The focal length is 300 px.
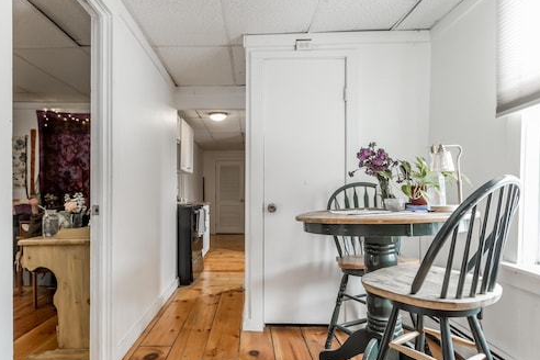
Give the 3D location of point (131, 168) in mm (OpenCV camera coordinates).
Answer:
(-918, -72, 1944)

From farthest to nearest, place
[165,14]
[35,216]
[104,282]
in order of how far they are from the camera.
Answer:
[35,216]
[165,14]
[104,282]

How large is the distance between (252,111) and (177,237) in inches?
70.0

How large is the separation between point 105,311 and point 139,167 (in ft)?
3.18

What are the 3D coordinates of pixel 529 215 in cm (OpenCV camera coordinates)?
(122, 17, 148)

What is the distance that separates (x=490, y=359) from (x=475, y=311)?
0.60 ft

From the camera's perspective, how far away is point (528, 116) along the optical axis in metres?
1.48

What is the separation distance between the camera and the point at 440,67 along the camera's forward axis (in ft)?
7.02

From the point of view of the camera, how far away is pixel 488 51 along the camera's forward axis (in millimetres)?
1731

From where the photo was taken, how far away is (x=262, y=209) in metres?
2.20

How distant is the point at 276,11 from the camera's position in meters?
1.96

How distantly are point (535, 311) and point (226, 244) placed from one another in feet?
16.7

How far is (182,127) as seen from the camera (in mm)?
4135

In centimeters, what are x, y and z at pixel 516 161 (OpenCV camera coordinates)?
(118, -8, 151)

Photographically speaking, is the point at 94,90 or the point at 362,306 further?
the point at 362,306

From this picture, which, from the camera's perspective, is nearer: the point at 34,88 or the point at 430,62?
the point at 430,62

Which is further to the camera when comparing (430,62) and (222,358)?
(430,62)

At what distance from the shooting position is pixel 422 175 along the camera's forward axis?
150cm

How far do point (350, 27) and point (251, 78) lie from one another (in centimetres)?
77

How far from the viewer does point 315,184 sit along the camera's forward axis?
2216mm

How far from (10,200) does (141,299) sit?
1.38m

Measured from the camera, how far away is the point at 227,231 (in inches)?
298

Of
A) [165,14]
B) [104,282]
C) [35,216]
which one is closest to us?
[104,282]
